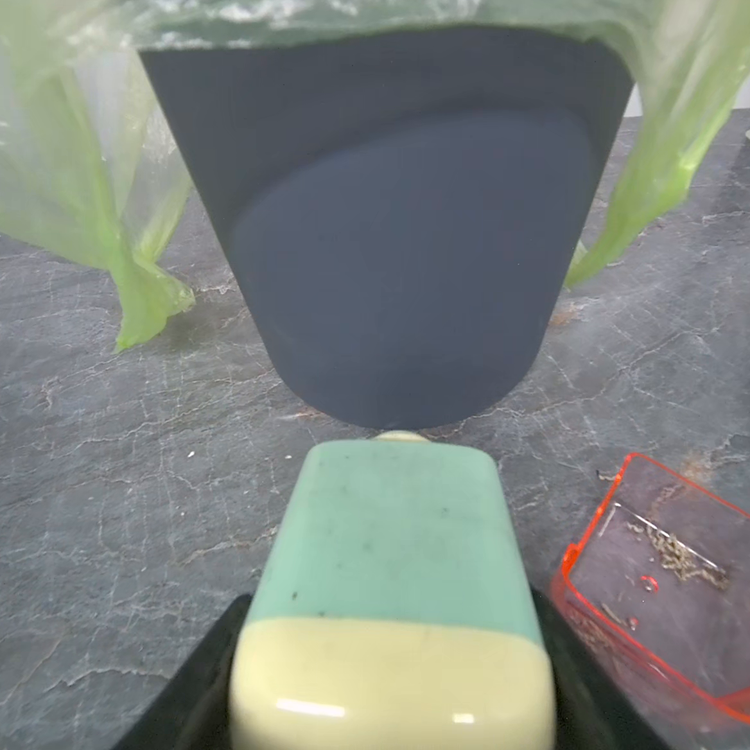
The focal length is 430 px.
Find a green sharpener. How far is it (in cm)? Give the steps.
Pixel: (384, 538)
Edges: (256, 593), (529, 593)
Size in pixels = 529 - 256 = 273 px
True size: about 4.5 cm
Distance from the camera = focal length * true size / size in pixels = 430 * 4.5 / 273 = 7.1 cm
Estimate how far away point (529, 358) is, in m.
0.21
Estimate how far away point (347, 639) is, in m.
0.06
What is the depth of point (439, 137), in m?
0.10
